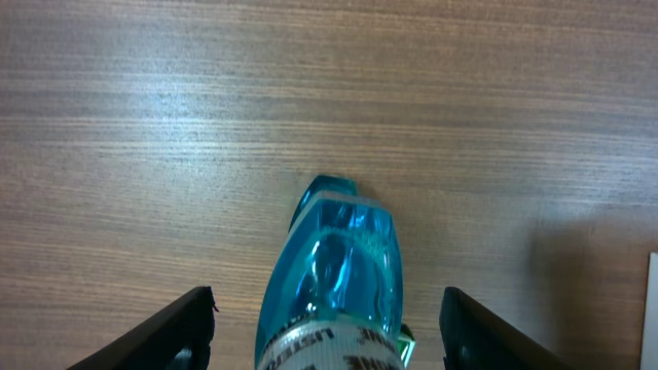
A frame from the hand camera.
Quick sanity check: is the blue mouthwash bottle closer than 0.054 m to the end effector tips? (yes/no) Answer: yes
